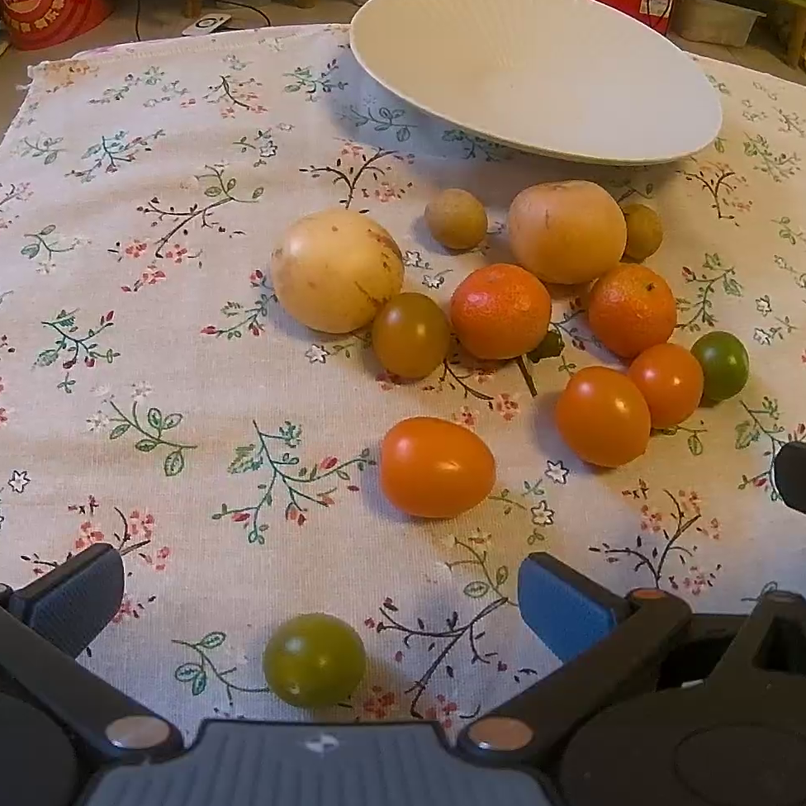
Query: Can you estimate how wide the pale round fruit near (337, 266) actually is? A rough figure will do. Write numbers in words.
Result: five centimetres
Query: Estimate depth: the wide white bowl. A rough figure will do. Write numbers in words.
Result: thirty-two centimetres
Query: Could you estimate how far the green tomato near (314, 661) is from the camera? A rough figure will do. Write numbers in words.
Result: sixteen centimetres
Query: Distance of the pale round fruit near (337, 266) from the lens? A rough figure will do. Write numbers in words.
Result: twenty-two centimetres
